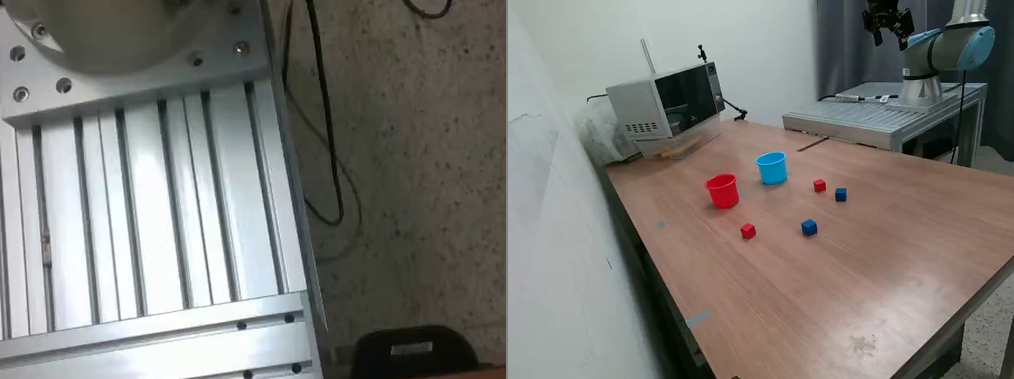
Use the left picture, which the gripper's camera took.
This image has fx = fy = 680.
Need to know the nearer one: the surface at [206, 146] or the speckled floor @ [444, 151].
the surface at [206, 146]
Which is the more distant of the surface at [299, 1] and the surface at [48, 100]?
the surface at [299, 1]
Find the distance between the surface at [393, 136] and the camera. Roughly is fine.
~1244 mm
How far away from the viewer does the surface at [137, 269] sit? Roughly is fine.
~440 mm
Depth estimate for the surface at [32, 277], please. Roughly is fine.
~448 mm
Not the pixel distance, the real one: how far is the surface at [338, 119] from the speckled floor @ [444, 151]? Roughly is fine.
~194 mm
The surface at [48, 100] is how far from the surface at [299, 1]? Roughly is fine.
~960 mm
